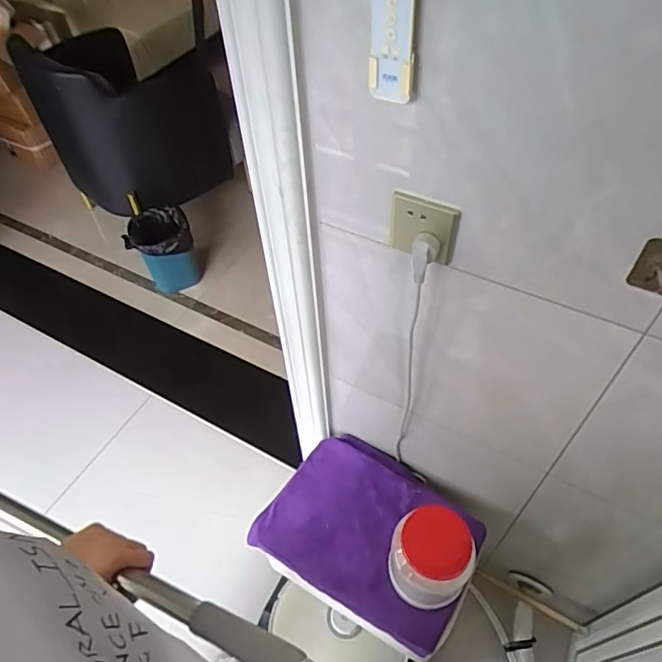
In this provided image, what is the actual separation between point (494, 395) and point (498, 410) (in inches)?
1.51

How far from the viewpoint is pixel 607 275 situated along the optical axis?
58.2cm

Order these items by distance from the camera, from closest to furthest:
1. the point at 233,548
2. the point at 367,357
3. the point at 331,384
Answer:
the point at 367,357 < the point at 331,384 < the point at 233,548

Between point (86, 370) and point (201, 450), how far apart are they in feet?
2.193

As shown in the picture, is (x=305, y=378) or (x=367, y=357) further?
(x=305, y=378)

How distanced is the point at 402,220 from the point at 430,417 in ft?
1.506

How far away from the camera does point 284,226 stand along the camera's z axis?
0.842 meters

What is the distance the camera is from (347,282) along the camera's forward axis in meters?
0.875

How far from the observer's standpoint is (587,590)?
1245 mm

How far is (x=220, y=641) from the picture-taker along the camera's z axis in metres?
0.540

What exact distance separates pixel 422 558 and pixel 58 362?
1.790m

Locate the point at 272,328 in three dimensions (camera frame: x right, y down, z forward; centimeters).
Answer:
(-23.6, -1.0, 209.5)

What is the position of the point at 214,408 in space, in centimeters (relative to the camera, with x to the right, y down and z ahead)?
(-41.4, 27.7, 185.7)

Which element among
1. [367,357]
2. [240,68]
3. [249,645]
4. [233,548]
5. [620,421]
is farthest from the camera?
[233,548]

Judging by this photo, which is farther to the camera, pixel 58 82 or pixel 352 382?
pixel 58 82

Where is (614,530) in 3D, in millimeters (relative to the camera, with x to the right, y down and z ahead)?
(614, 431, 1128)

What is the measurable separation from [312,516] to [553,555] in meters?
0.603

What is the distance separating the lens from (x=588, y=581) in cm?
123.5

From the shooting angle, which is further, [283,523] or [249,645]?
[283,523]

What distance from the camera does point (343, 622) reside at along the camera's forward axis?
1.261 meters

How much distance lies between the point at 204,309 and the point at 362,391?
1.276 meters

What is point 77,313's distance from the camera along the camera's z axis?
222.9cm

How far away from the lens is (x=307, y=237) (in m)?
0.835
